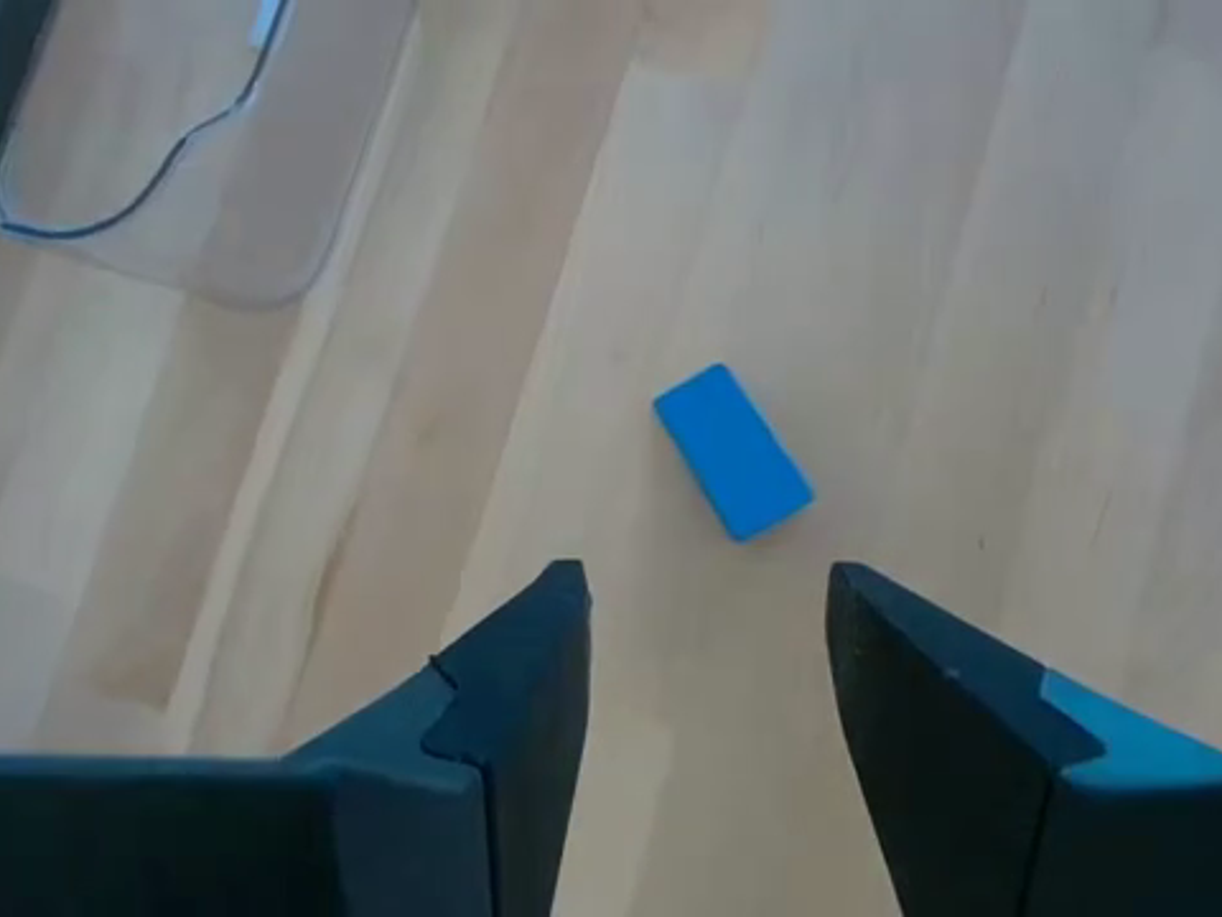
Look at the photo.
1. To pick up the blue block at pixel (731, 457), how wide is it across? A rough figure will do. Don't use digits.
three centimetres
2. Work out how far the blue block at pixel (731, 457) is from the camera's viewpoint. A rough figure will do. Don't use digits.
thirty centimetres
